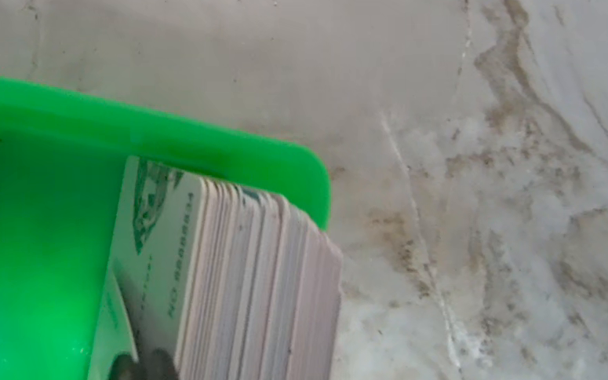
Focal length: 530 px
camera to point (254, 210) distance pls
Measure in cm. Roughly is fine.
11
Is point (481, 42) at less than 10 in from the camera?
Yes.
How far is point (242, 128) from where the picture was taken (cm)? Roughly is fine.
17
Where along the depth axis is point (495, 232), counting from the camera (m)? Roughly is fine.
0.23
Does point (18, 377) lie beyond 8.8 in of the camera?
No.
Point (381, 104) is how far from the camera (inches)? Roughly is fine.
8
